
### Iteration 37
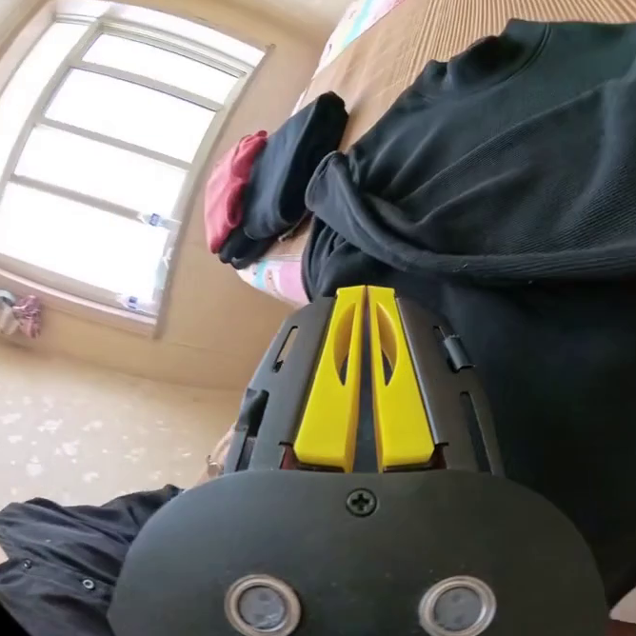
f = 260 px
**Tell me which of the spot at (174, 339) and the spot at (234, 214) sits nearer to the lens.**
the spot at (234, 214)

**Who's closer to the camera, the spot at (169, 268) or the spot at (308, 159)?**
the spot at (308, 159)


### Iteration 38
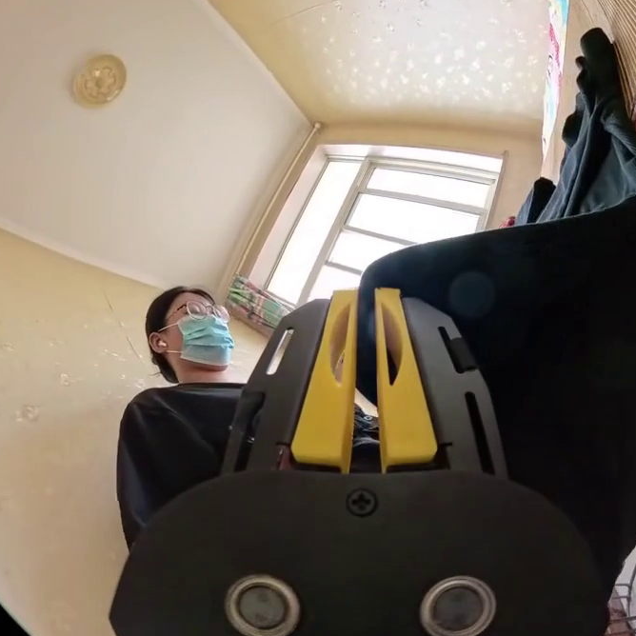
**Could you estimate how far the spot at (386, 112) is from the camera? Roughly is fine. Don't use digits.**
one hundred ninety-three centimetres

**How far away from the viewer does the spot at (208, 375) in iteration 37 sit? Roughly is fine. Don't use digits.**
one hundred fifty-one centimetres

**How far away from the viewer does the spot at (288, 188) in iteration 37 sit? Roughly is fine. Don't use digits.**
forty-four centimetres

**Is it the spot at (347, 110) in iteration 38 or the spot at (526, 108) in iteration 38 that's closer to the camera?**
the spot at (526, 108) in iteration 38

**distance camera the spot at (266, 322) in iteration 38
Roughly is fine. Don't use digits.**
two hundred twenty-six centimetres

